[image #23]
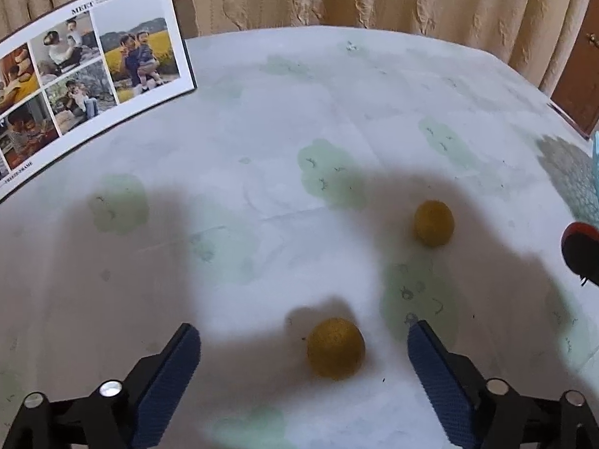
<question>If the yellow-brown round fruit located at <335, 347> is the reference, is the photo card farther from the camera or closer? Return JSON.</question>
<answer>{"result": "farther"}</answer>
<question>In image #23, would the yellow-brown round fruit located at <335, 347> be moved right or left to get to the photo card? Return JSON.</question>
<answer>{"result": "left"}</answer>
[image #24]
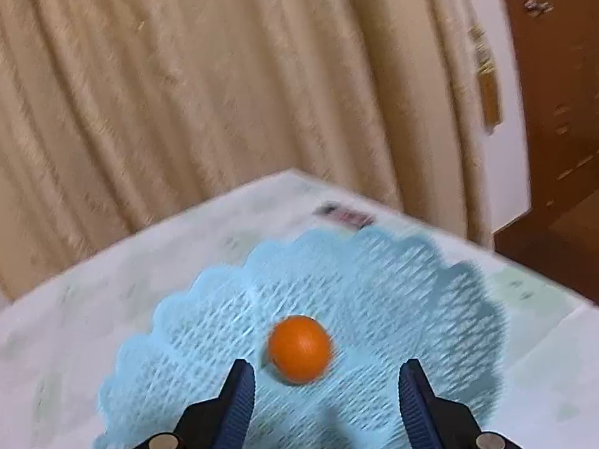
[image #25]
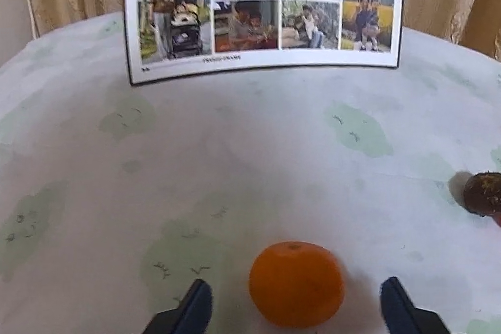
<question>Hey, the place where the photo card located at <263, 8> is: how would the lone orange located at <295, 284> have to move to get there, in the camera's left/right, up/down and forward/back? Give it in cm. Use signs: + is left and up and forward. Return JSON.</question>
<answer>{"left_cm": 3.0, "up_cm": 21.1, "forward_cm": 13.0}</answer>
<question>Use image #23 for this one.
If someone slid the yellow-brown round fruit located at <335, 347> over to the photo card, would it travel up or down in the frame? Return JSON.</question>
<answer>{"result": "up"}</answer>
